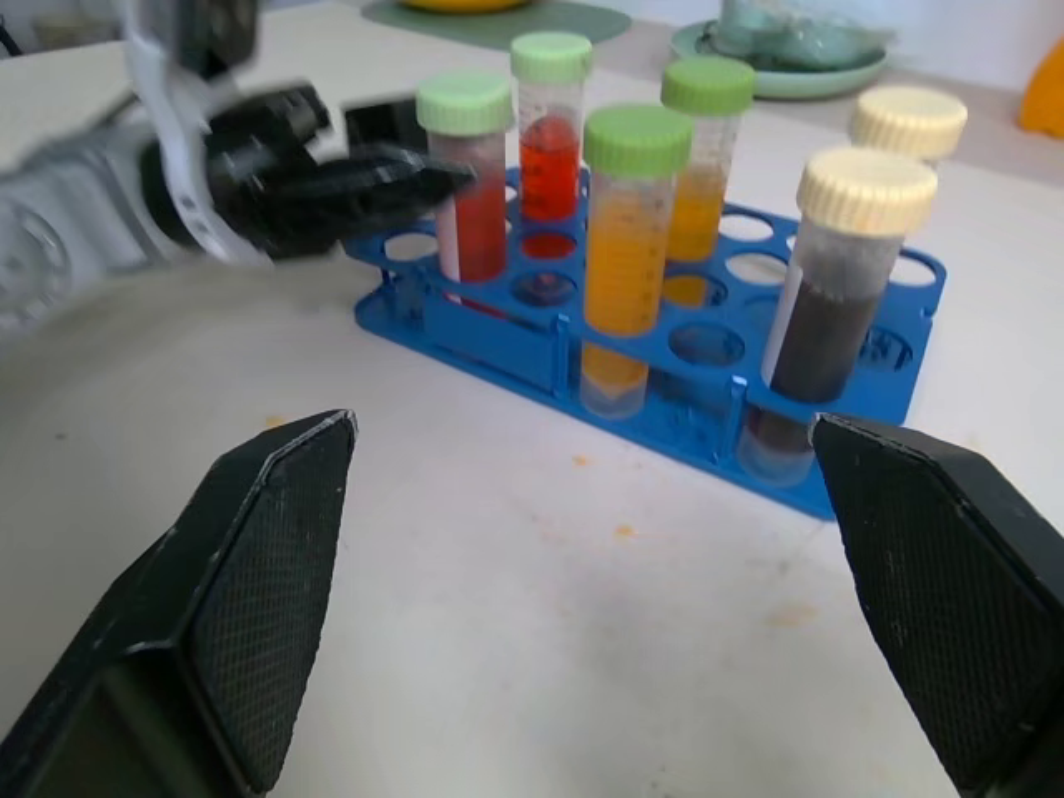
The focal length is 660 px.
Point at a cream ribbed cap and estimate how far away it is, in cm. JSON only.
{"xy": [855, 190], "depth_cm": 18.7}
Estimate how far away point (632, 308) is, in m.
0.248
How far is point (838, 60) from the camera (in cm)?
55.2
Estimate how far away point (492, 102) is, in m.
0.232
